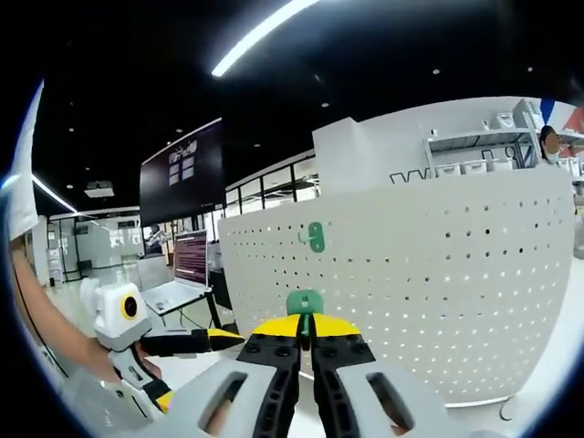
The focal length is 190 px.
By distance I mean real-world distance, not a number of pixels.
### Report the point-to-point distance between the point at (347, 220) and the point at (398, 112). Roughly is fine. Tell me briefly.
About 290 centimetres apart.

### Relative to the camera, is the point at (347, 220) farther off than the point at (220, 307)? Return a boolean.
false

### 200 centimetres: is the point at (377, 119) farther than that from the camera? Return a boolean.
true

